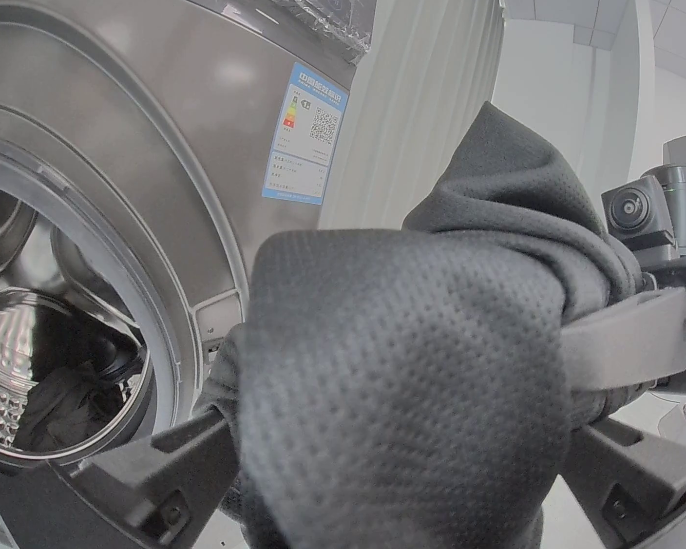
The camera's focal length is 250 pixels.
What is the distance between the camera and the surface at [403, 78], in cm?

85.3 centimetres

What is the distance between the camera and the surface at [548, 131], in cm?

153.5 centimetres

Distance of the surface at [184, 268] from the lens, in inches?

6.9 inches

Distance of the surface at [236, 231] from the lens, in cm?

18.9 centimetres

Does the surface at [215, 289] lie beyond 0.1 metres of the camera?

yes

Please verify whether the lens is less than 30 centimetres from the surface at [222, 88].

yes

